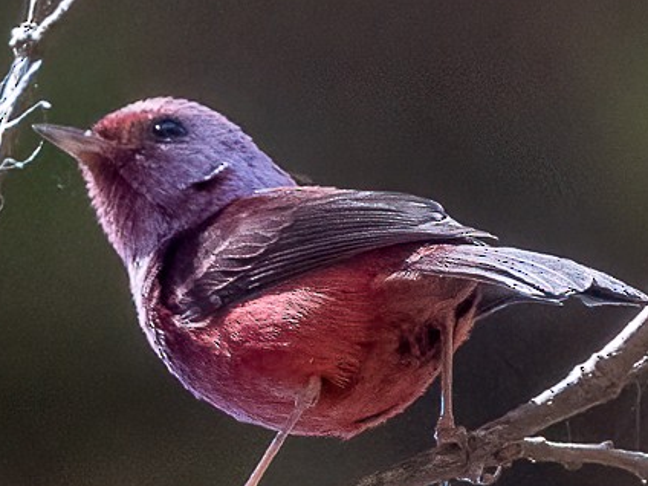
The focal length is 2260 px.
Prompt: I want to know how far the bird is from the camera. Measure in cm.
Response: Roughly 42.3 centimeters from the viewpoint.

